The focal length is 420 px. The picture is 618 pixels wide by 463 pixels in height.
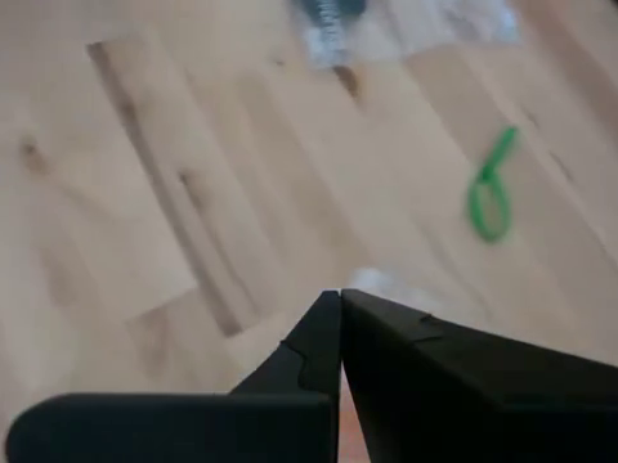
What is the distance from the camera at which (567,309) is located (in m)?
0.232

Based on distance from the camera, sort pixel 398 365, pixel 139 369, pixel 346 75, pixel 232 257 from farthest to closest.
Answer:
pixel 346 75
pixel 232 257
pixel 139 369
pixel 398 365

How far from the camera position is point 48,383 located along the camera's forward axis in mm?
191

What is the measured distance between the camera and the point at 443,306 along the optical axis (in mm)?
224

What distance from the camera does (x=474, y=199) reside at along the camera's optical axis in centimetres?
24.8

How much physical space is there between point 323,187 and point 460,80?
12.3cm

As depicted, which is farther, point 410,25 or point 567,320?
point 410,25

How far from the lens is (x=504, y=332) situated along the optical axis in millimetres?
224

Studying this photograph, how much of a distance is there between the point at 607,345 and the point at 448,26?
222 mm

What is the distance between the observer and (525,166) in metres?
0.260

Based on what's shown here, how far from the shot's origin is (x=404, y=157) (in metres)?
0.252

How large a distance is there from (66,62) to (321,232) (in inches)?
7.20

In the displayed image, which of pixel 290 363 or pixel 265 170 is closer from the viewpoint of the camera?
pixel 290 363

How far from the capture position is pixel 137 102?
243 millimetres

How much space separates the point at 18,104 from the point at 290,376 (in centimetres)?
25.3

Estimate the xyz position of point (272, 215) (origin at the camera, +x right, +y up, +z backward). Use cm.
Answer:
(-2.0, 0.9, -23.1)

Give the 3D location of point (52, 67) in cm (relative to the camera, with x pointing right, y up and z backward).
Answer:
(-15.2, 9.7, -24.3)
